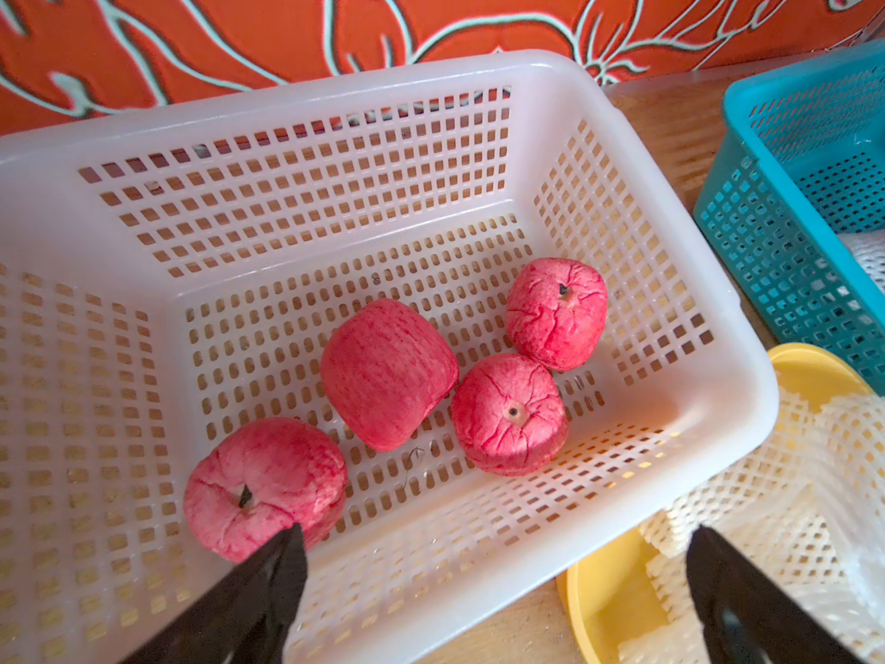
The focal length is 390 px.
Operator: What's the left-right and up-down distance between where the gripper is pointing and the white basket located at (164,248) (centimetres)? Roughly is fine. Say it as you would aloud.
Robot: Twenty-one centimetres to the left and two centimetres up.
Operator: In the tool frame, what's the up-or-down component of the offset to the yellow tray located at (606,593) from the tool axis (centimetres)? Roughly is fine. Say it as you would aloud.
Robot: Sixteen centimetres down.
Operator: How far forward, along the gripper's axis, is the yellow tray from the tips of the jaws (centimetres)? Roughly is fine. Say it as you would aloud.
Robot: Eight centimetres.
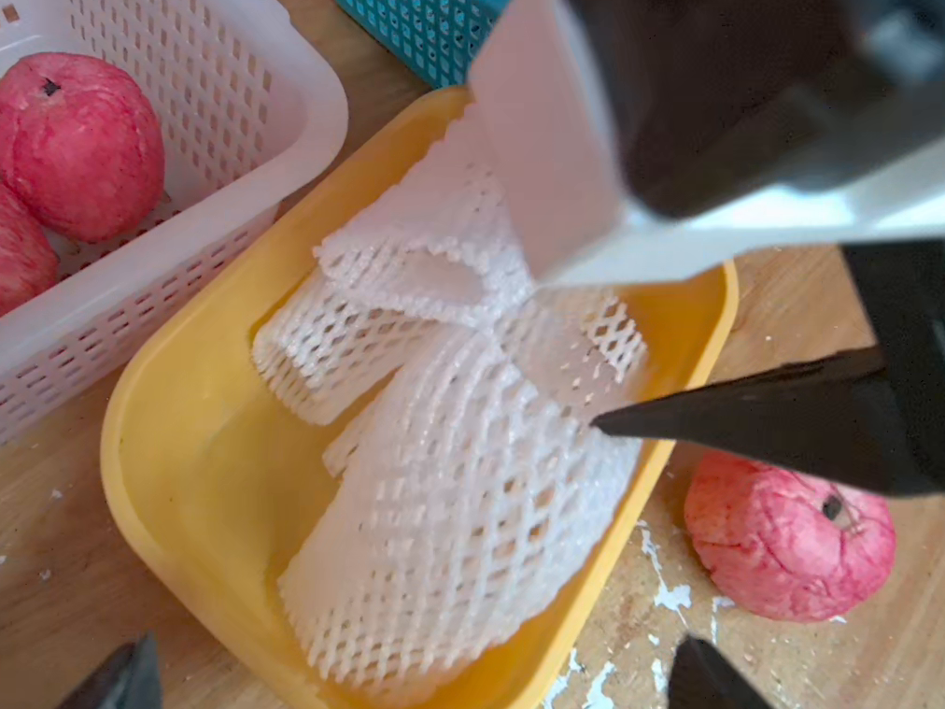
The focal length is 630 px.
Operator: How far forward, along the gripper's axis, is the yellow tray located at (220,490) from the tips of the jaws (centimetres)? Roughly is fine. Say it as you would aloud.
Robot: Thirteen centimetres.
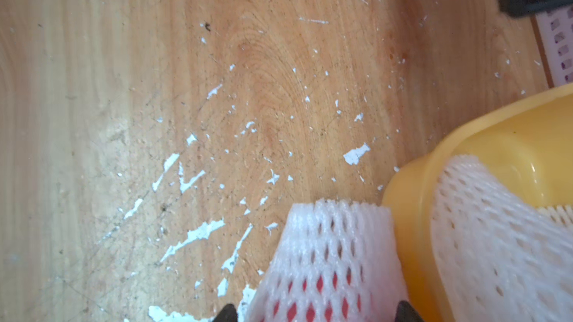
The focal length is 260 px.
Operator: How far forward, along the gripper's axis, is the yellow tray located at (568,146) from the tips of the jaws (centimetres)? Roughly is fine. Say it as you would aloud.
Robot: Eleven centimetres.
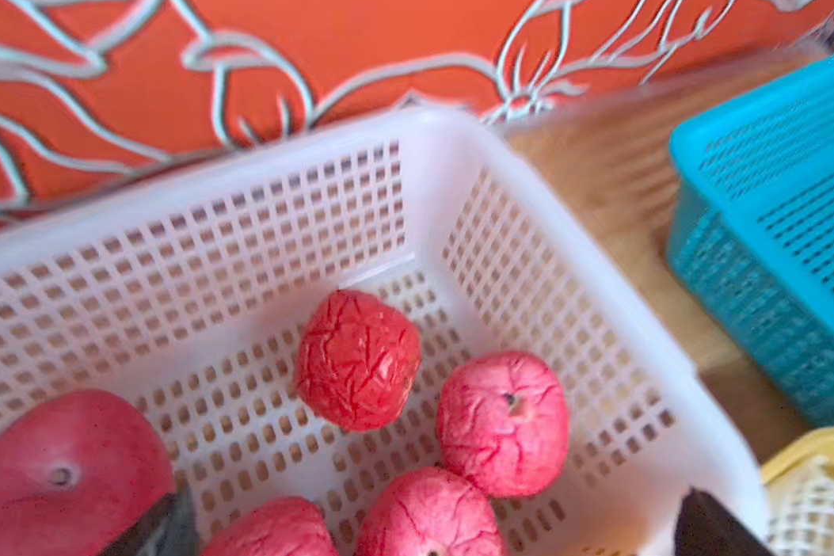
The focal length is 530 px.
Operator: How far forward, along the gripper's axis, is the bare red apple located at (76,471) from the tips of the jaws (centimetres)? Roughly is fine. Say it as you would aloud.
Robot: Nine centimetres.
